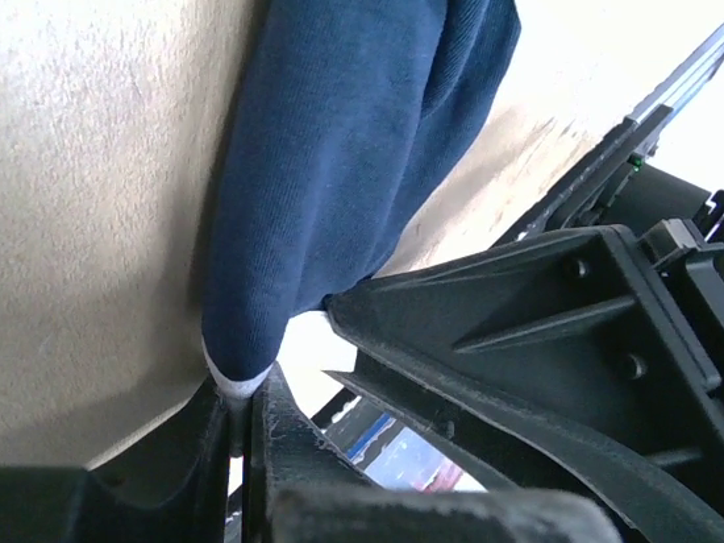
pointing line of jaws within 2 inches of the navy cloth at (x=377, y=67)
No.
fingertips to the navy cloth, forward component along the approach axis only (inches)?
Approx. 0.8 inches.
